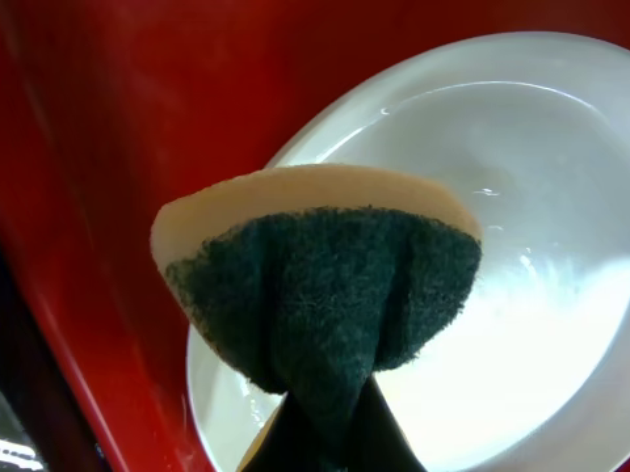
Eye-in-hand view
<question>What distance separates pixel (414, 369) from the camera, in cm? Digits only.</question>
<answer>15.7</answer>
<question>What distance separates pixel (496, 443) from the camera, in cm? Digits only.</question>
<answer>17.8</answer>
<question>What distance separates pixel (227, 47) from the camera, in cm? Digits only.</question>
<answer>11.3</answer>
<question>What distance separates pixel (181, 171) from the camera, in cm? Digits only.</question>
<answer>12.1</answer>
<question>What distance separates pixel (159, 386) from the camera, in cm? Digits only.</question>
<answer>14.0</answer>
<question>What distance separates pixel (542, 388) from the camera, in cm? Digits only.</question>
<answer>17.1</answer>
